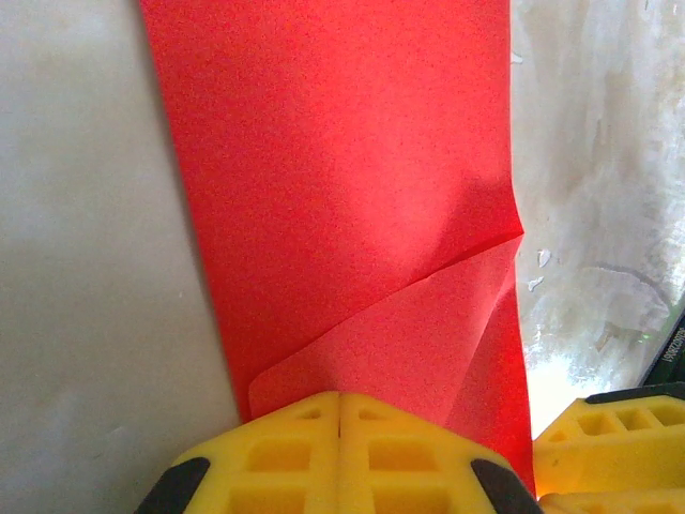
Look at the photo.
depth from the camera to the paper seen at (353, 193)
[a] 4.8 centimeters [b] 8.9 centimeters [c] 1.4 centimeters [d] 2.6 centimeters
[b] 8.9 centimeters
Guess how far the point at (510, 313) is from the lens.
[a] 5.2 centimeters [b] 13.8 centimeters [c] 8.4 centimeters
[b] 13.8 centimeters
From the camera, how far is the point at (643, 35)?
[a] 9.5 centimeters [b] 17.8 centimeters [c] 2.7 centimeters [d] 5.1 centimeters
[b] 17.8 centimeters
